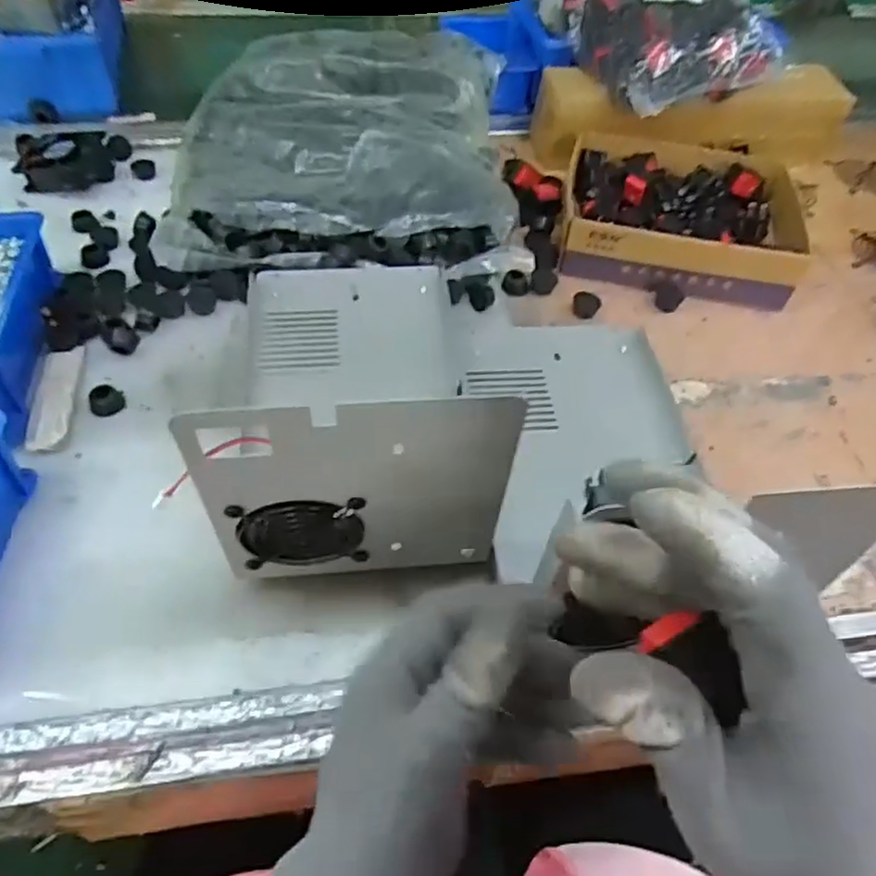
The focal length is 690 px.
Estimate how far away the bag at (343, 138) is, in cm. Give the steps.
Opposite edges: (155, 245), (532, 254)
Actual size ~ 36.5 cm
Size in pixels = sqrt((532 - 155)**2 + (254 - 245)**2) = 377 px
Depth = focal length * actual size / size in pixels = 690 * 36.5 / 377 = 66.8 cm
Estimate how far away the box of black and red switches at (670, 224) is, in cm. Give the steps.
Opposite edges: (565, 199), (808, 240)
Actual size ~ 23.5 cm
Size in pixels = sqrt((808 - 565)**2 + (240 - 199)**2) = 246 px
Depth = focal length * actual size / size in pixels = 690 * 23.5 / 246 = 65.9 cm
